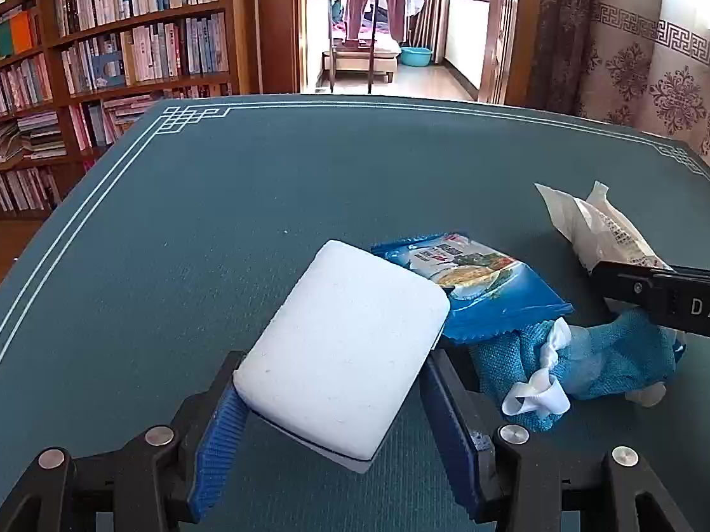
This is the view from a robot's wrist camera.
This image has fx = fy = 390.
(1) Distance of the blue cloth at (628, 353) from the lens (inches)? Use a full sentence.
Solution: The blue cloth at (628, 353) has a depth from the camera of 5.3 in.
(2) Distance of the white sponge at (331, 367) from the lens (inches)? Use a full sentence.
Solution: The white sponge at (331, 367) has a depth from the camera of 4.0 in.
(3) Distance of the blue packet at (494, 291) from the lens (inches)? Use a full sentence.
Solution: The blue packet at (494, 291) has a depth from the camera of 5.7 in.
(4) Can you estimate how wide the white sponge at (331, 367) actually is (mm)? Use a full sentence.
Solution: Side to side, the width of the white sponge at (331, 367) is about 43 mm.
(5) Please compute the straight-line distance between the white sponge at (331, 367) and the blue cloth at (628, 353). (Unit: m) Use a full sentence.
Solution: The segment joining the white sponge at (331, 367) and the blue cloth at (628, 353) has a length of 0.134 m.
